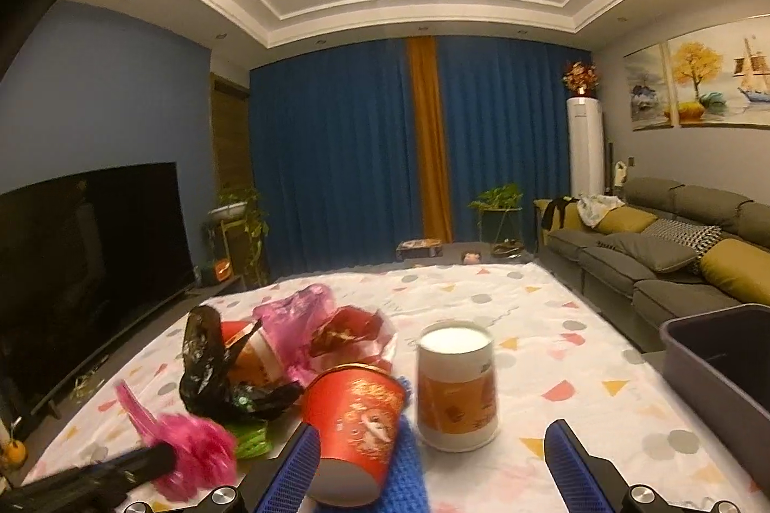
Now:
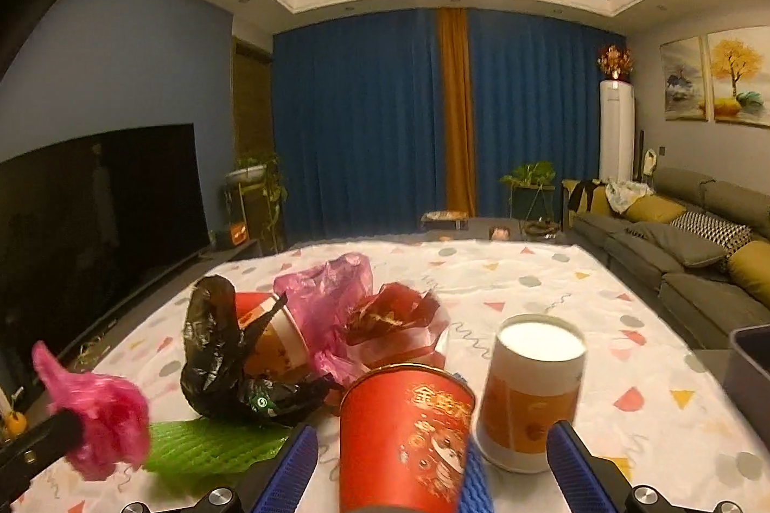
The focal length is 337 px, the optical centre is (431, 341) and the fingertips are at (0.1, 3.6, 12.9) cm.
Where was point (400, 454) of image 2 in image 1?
[337, 426]
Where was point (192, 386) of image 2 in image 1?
[189, 391]
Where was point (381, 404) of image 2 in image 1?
[327, 394]
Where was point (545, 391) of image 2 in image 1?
[454, 378]
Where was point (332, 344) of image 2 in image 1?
[302, 360]
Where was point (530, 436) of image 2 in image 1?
[452, 418]
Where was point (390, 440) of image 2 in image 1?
[331, 417]
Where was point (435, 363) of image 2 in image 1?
[379, 366]
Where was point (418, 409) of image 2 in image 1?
[353, 395]
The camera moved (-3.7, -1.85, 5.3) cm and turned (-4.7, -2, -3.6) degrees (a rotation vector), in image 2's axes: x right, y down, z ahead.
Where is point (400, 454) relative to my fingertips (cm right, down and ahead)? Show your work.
Match in image 1: (337, 426)
Lens distortion: small
Corrected for the turn = (337, 426) rotated by (4.7, 2, 3.6) degrees = (347, 391)
Disparity in y = 391 - 454 = -63 px
Pixels from centre = 391 - 341 = 50 px
Depth = (focal length × move down - pixels from centre × move ahead) / disparity = (337 × (-1.85) - 50 × 5.3) / (-63) = (-623.45 - 265) / (-63) = -888.45 / (-63) = 14.1 cm
Right of the camera ≈ -1.4 cm
Down from the camera ≈ 4.9 cm
From the fingertips = (right, down, depth) - fingertips = (-1.4, 4.9, 14.1) - (0.1, 3.6, 12.9) = (-1.5, 1.3, 1.2) cm
Between the fingers? maybe
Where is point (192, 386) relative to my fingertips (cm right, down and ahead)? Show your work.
Match in image 1: (189, 391)
Lens distortion: large, but it has little effect on this depth
Corrected for the turn = (189, 391) rotated by (4.7, 2, 3.6) degrees = (206, 348)
Disparity in y = 348 - 386 = -38 px
Pixels from centre = 348 - 341 = 7 px
Depth = (focal length × move down - pixels from centre × move ahead) / disparity = (337 × (-1.85) - 7 × 5.3) / (-38) = (-623.45 - 37.1) / (-38) = -660.55 / (-38) = 17.4 cm
Right of the camera ≈ -15.3 cm
Down from the camera ≈ 2.9 cm
From the fingertips = (right, down, depth) - fingertips = (-15.3, 2.9, 17.4) - (0.1, 3.6, 12.9) = (-15.4, -0.7, 4.5) cm
Between the fingers? no
